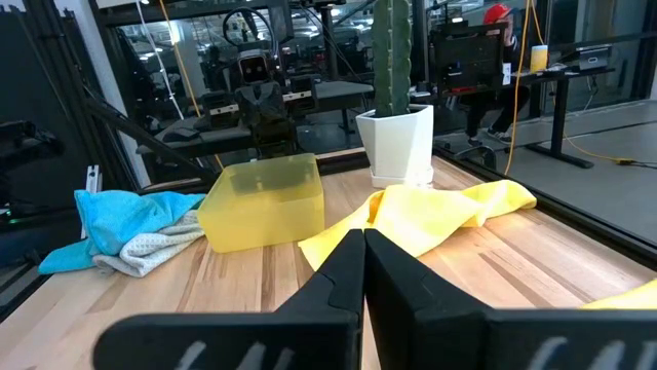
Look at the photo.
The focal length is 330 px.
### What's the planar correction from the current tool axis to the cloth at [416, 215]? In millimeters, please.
102 millimeters right, 140 millimeters down

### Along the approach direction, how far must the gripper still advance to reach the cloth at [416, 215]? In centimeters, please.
~32 centimeters

